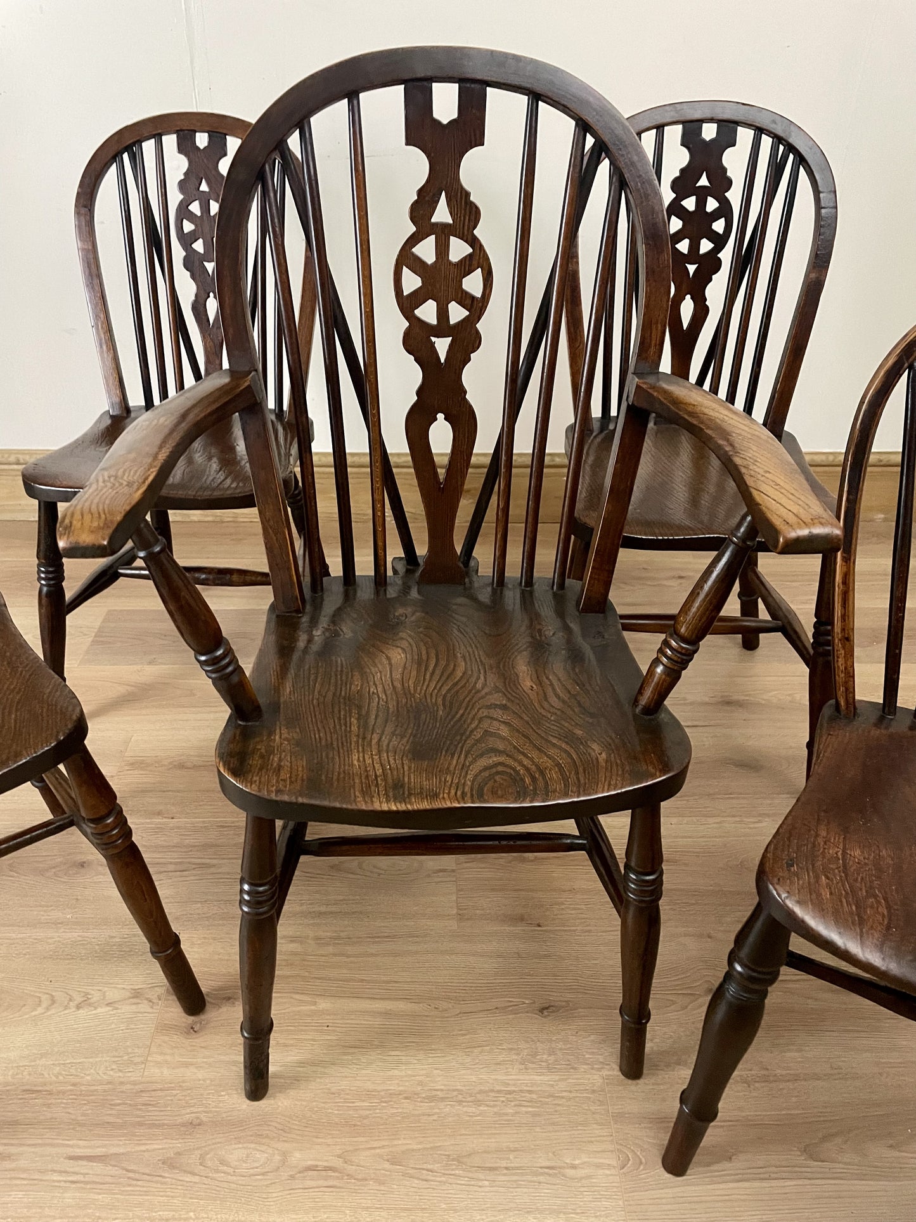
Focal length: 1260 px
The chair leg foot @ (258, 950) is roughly 0.04m across.
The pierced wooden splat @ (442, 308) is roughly 0.10m across.
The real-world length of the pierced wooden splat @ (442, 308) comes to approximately 0.57m.
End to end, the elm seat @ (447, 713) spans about 0.48m.
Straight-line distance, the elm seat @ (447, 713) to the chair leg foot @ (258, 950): 0.33m.
